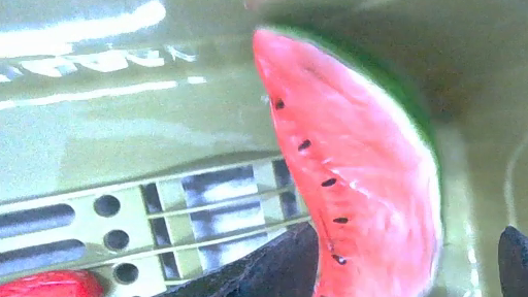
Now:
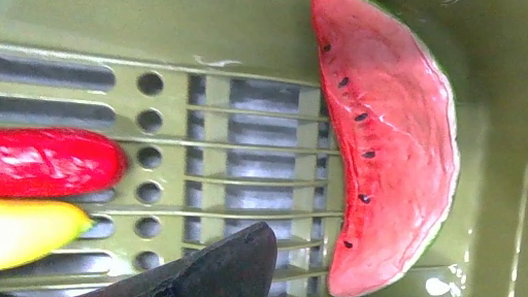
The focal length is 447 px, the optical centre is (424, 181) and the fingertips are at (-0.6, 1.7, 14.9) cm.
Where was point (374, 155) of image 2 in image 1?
[347, 221]
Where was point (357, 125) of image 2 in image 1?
[325, 191]
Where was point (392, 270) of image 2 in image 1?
out of view
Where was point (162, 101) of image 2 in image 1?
[122, 218]
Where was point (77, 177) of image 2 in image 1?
out of view
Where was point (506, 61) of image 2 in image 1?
[458, 78]
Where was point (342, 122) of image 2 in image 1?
[308, 187]
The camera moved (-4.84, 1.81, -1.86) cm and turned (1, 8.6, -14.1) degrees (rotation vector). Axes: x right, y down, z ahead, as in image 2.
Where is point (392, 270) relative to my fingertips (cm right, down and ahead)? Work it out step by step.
Match in image 1: out of view, so can't triangulate
Depth ≈ 22.1 cm
Right of the camera = (x - centre x) · depth / focal length = (392 - 424) · 22.1 / 447 = -1.6 cm
Down from the camera = (y - centre y) · depth / focal length = (270 - 181) · 22.1 / 447 = 4.4 cm
Offset = (right, down, depth) - fingertips = (-1.6, 4.4, 22.1) - (-0.6, 1.7, 14.9) = (-1.0, 2.7, 7.2) cm
Is that point where the fingertips would close? no
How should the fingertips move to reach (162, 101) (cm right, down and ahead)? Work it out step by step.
Match in image 1: (122, 218)
Lens distortion: small
With the camera's turn undone = (122, 218) rotated by (-1, -8.6, 14.1) degrees = (12, 138)
Disparity in x = 12 - 162 = -150 px
Pixels from centre = 12 - 424 = -412 px
Depth = (focal length · move right - pixels from centre · move ahead) / disparity = (447 · (-4.84) - (-412) · (-1.86)) / (-150) = (-2163.48 - 766.32) / (-150) = -2929.8 / (-150) = 19.5 cm
Right of the camera ≈ -11.6 cm
Down from the camera ≈ -3.5 cm
Offset = (right, down, depth) - fingertips = (-11.6, -3.5, 19.5) - (-0.6, 1.7, 14.9) = (-11.0, -5.2, 4.6) cm
Is that point where the fingertips would close? no
